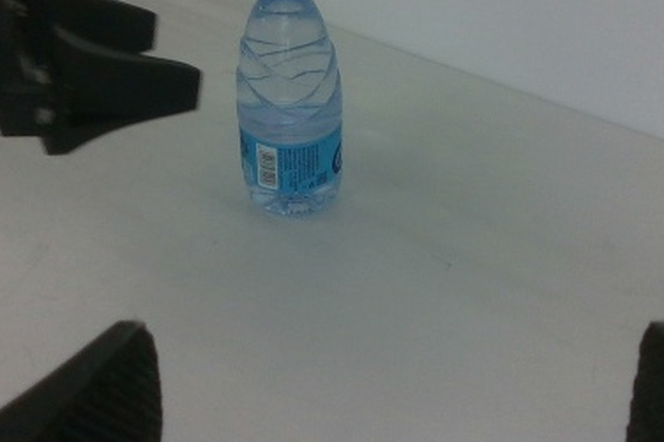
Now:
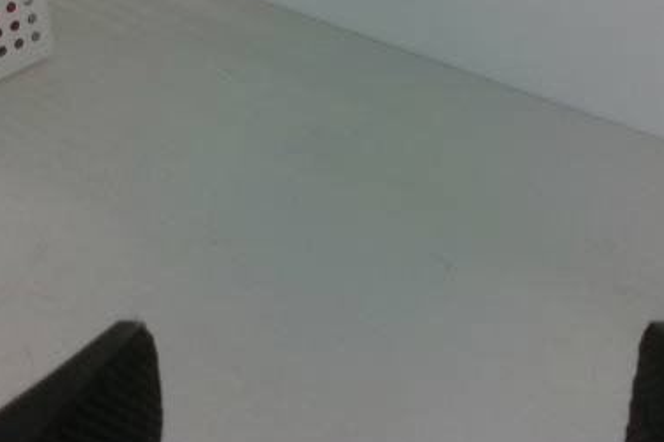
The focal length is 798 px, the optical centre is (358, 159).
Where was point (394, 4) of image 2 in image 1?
[395, 5]
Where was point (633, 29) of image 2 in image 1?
[633, 29]
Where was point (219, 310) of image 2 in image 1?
[219, 310]
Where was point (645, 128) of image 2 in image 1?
[646, 128]
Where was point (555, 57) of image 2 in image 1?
[555, 58]
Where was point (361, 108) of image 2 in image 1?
[361, 109]
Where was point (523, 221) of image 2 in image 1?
[524, 222]
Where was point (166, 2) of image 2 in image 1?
[167, 3]
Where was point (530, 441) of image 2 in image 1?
[531, 441]
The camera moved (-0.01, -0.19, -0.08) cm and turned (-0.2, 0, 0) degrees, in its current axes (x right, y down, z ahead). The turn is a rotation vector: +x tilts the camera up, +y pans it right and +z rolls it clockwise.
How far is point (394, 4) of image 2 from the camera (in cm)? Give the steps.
Match in image 1: (395, 5)
Lens distortion: small
Without the rotation = (395, 5) rotated by (0.2, 0, 0) degrees = (395, 2)
Disparity in y = 2 − 4 = -2 px, too small to triangulate
Estimated depth ≈ 71.2 cm
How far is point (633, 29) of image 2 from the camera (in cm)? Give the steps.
Match in image 1: (633, 29)
Lens distortion: small
Without the rotation = (633, 29) rotated by (0.2, 0, 0) degrees = (633, 26)
Disparity in y = 26 − 29 = -3 px, too small to triangulate
Estimated depth ≈ 59.6 cm
